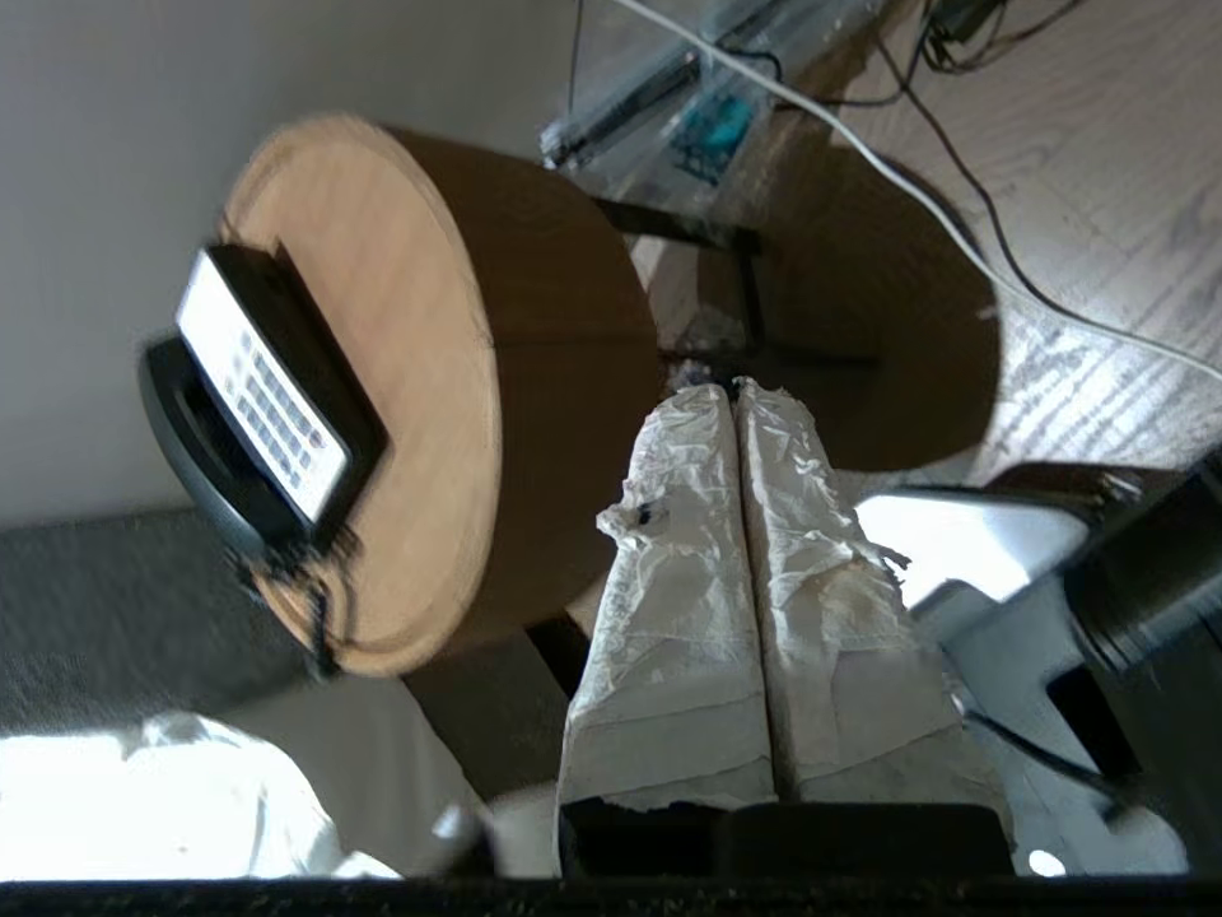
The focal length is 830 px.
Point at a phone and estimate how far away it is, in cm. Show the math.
Location: (269, 431)
Edge pixels: (187, 286), (331, 542)
Size in pixels = √((331 - 187)² + (542 - 286)²) = 294 px
Physical size ≈ 21.0 cm
Distance = focal length · physical size / size in pixels = 830 · 21.0 / 294 = 59.3 cm
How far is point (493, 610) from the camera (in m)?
0.551
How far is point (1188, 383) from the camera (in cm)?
76.0
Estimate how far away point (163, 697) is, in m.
0.863
